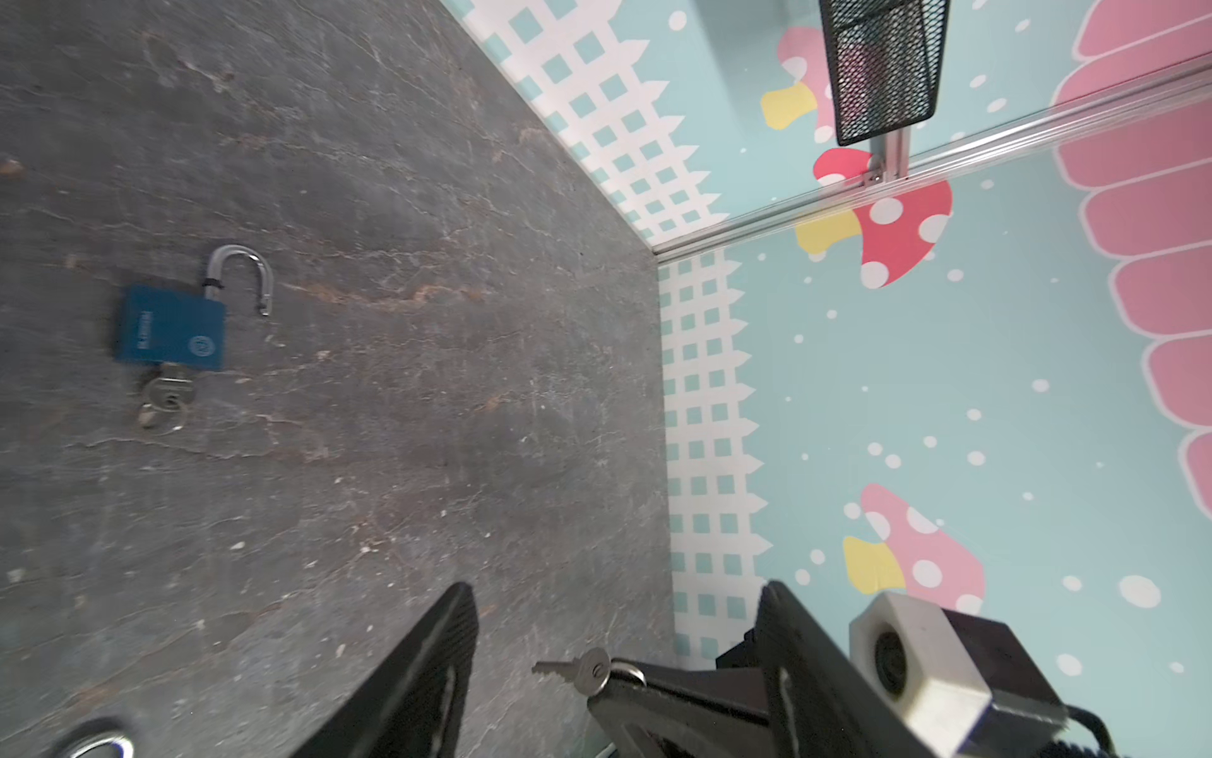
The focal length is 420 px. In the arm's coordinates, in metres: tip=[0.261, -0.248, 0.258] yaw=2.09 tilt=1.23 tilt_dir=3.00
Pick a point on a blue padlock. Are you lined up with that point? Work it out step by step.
Blue padlock: pixel (170, 322)
Where the gripper would land, going straight down: (168, 578)
Gap right in the picture ≈ -0.035 m
Gap up in the picture ≈ 0.110 m
Picture right, in the arm's axes = (cos(yaw), sin(yaw)) = (cos(2.09), sin(2.09)) = (-0.496, 0.868)
Picture up, in the arm's axes = (-sin(yaw), cos(yaw)) = (-0.868, -0.496)
Move = gap right * picture right + gap up * picture up = -0.035 * (-0.496, 0.868) + 0.110 * (-0.868, -0.496) = (-0.078, -0.085) m
Goal = tip + move = (0.261, -0.248) + (-0.078, -0.085) = (0.183, -0.333) m
Distance to move = sqrt((-0.078)^2 + (-0.085)^2) = 0.115 m
Lined up (within 0.02 m)? 0.115 >= 0.02, so no
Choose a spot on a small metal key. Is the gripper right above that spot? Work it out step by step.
Small metal key: pixel (587, 669)
Where the gripper would land, going straight down: (168, 578)
Gap right in the picture ≈ 0.076 m
Gap up in the picture ≈ -0.031 m
Picture right, in the arm's axes = (cos(yaw), sin(yaw)) = (cos(2.09), sin(2.09)) = (-0.496, 0.868)
Picture up, in the arm's axes = (-sin(yaw), cos(yaw)) = (-0.868, -0.496)
Move = gap right * picture right + gap up * picture up = 0.076 * (-0.496, 0.868) + (-0.031) * (-0.868, -0.496) = (-0.011, 0.081) m
Goal = tip + move = (0.261, -0.248) + (-0.011, 0.081) = (0.250, -0.167) m
Distance to move = sqrt((-0.011)^2 + 0.081^2) = 0.082 m
Lined up (within 0.02 m)? 0.082 >= 0.02, so no
